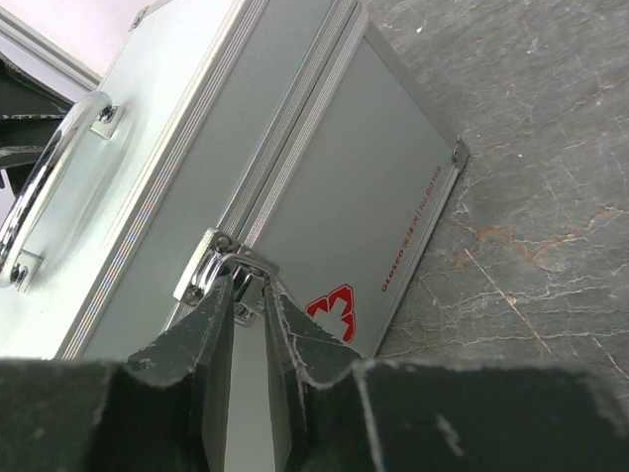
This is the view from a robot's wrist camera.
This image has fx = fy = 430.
In this image, how far are the gripper's fingertips from the curved handle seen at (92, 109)? Tell me briefly.
Distance from the fingertips to the curved handle: 9.4 centimeters.
Along the approach direction, how far is the latch seen at (224, 258) past the fingertips? Answer in a sentence.
Counting only the direction the gripper points, the latch seen at (224, 258) is ahead of the jaw tips by 0.6 centimeters.
Looking at the image, how far left or right of the fingertips is the latch seen at (224, 258)? Answer in a sentence.
In the left-right direction, the latch seen at (224, 258) is displaced from the claw by 0.8 centimeters left.
